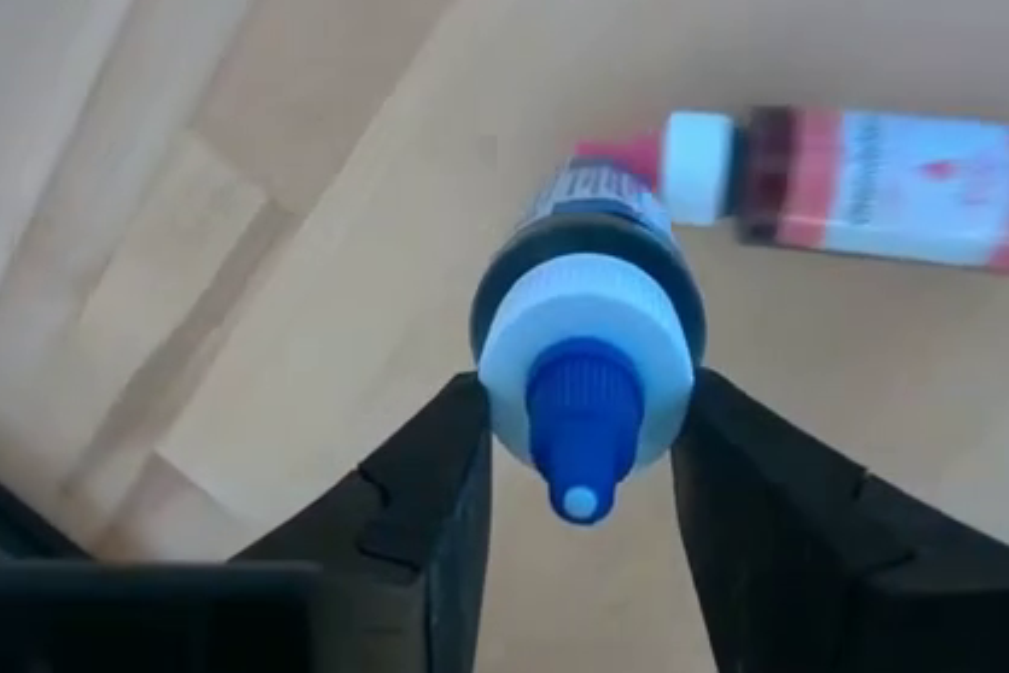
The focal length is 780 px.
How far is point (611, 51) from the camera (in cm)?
20.4
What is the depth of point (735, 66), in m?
0.199
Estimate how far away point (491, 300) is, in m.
0.107
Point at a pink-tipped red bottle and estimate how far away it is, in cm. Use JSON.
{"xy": [957, 191], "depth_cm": 16.9}
